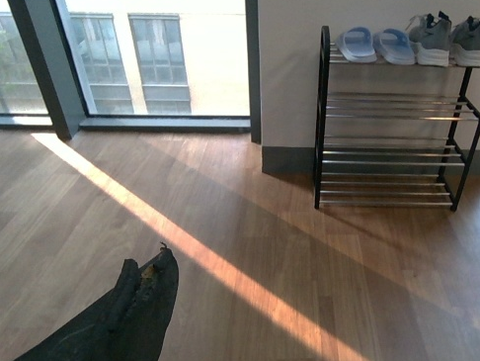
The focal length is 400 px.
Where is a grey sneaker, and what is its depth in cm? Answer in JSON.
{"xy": [430, 37], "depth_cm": 103.0}
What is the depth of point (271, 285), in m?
1.003
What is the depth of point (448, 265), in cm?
107.3
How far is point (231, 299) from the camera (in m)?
0.963
